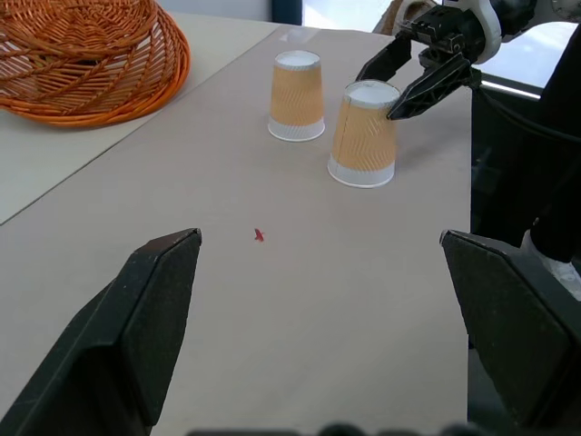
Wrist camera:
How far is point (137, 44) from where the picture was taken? 41.4 cm
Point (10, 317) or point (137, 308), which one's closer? Point (137, 308)
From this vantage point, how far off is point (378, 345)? 23.0 cm
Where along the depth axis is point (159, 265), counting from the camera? 7.3 cm
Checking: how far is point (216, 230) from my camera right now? 30.7 cm
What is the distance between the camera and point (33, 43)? 36.4 cm
